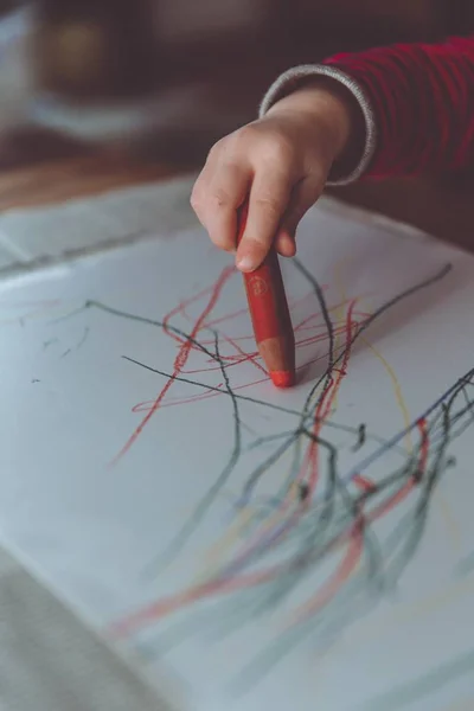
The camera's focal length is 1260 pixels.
**Need depth of the red crayon at pixel (270, 315) from the camera.**
Relative to the camera, the red crayon at pixel (270, 315) sits at a depth of 0.43 m.

**I'm wondering how far the gray knit cuff at pixel (350, 84) is from the red crayon at pixel (270, 315).**
The distance of the red crayon at pixel (270, 315) from the gray knit cuff at pixel (350, 84) is about 0.13 m.

**I need to know which of the gray knit cuff at pixel (350, 84) and point (164, 440) is farther from the camera.**
Ranking the gray knit cuff at pixel (350, 84) and point (164, 440) by depth, the farther comes out as the gray knit cuff at pixel (350, 84).

**Note to self: check how much farther point (255, 431) is from the camera than point (456, 582).**
The depth offset of point (255, 431) relative to point (456, 582) is 0.06 m.

**how far away is point (134, 363) from point (456, 582)**
The distance of point (456, 582) from point (134, 363) is about 0.15 m.

**distance from camera to point (134, 363)?**
The range from the camera to point (134, 363) is 0.44 m.

**need distance point (164, 440) to point (255, 431)**
Measured point to point, point (164, 440) and point (255, 431) are 0.03 m apart.

